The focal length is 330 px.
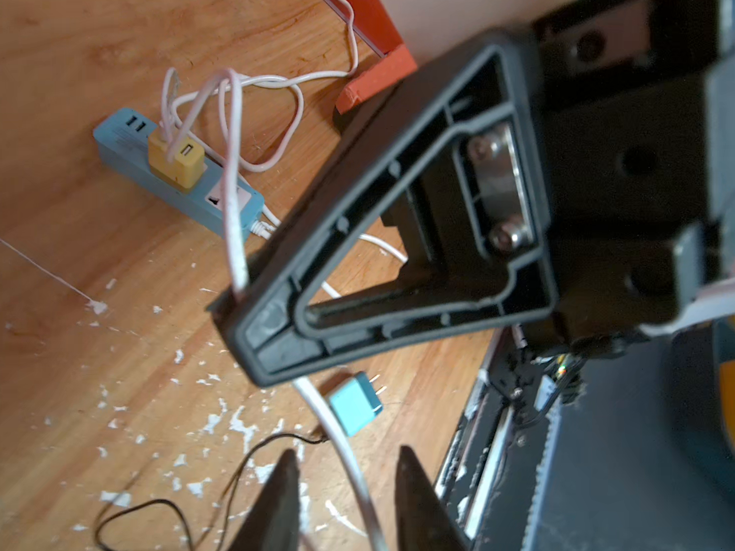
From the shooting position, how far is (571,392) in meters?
0.491

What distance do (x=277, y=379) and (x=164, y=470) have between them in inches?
10.13

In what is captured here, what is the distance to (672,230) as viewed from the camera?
0.078 m

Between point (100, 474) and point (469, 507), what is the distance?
1.125ft

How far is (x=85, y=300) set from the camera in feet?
0.873

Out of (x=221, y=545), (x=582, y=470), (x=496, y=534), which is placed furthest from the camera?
(x=582, y=470)

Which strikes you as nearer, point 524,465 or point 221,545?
point 221,545

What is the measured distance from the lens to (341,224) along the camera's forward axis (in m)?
0.075

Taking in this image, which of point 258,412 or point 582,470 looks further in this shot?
point 582,470

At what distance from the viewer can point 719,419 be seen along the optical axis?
0.504 meters

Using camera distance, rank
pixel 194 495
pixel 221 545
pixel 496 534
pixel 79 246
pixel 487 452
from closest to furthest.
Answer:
1. pixel 221 545
2. pixel 194 495
3. pixel 79 246
4. pixel 496 534
5. pixel 487 452

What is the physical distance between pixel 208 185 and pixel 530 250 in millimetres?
315

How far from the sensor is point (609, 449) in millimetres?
485

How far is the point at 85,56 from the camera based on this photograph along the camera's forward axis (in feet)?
1.119

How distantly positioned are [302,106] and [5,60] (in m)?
0.306

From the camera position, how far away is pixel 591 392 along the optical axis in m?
0.511

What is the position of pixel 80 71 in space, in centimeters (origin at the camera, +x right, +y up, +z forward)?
(-30.6, 20.4, 33.2)

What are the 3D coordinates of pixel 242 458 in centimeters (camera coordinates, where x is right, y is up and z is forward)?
(-10.8, -14.7, 28.0)

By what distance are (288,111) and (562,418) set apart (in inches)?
20.88

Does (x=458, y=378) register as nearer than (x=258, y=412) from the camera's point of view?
No

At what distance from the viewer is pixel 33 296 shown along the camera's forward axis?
0.822 ft

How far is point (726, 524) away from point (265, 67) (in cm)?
91.2

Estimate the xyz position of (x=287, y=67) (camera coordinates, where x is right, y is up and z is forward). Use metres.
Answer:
(-0.117, 0.279, 0.472)
